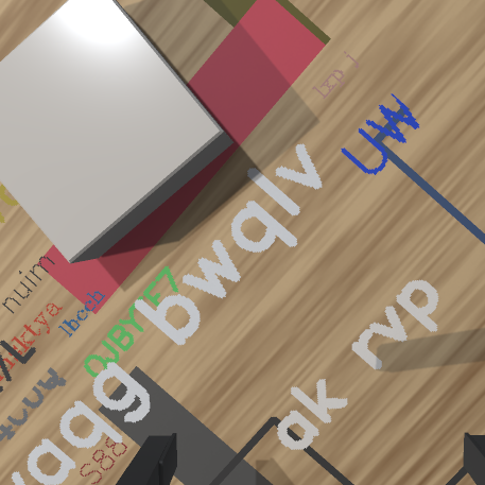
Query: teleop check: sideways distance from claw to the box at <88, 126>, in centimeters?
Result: 6.9 centimeters to the left
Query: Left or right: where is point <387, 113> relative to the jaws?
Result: Right
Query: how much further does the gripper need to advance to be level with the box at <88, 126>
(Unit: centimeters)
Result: 2.8 centimeters
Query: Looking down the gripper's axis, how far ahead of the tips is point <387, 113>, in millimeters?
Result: 47 millimeters
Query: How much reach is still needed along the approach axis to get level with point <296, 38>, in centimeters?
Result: 4.9 centimeters
